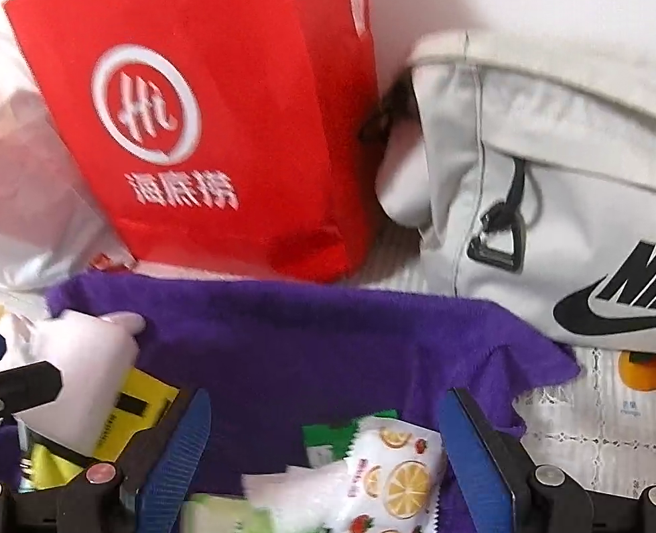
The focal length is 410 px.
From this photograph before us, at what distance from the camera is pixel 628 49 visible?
0.673 ft

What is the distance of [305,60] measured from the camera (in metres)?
0.186

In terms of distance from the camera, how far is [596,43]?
0.741 ft

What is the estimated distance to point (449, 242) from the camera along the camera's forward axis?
0.791 ft

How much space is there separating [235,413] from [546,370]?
0.193 m

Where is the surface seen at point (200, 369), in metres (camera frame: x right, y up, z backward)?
(-0.088, -0.070, -0.269)

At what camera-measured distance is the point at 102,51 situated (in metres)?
0.202

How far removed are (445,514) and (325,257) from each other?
0.590 ft

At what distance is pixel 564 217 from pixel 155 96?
242mm

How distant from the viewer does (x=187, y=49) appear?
191mm

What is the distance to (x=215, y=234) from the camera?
29.5cm

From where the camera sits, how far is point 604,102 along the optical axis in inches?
6.27

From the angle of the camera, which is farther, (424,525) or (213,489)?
(213,489)

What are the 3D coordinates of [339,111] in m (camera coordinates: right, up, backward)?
(0.007, 0.090, -0.229)

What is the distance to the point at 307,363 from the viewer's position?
26.2 cm

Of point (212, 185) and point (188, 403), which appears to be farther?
point (212, 185)

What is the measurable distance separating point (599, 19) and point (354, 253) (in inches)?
10.29

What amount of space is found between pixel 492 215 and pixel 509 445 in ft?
0.521

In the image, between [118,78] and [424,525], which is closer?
[424,525]

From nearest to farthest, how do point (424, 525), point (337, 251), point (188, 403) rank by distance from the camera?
point (188, 403) → point (424, 525) → point (337, 251)

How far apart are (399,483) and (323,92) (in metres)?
0.198

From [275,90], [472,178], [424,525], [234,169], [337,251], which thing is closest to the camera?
[424,525]

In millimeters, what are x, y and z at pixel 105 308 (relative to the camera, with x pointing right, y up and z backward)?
(-183, -33, -304)
